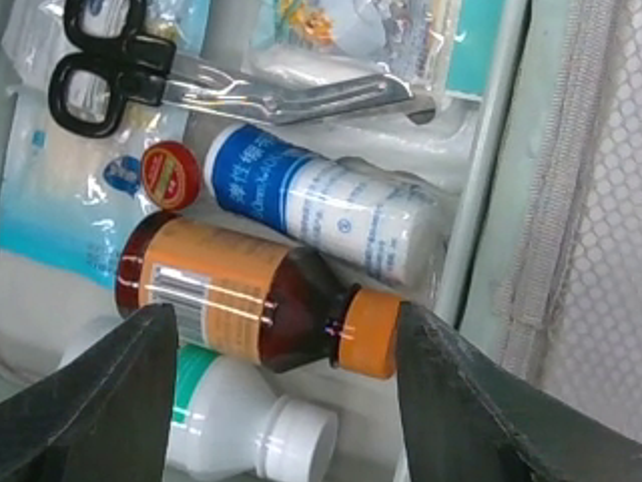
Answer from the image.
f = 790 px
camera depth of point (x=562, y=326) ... 20 centimetres
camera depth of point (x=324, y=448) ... 27 centimetres
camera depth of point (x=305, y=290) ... 26 centimetres
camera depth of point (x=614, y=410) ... 20 centimetres
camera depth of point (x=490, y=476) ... 8 centimetres
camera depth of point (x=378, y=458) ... 30 centimetres
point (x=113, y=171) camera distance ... 31 centimetres
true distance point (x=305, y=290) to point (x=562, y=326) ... 9 centimetres
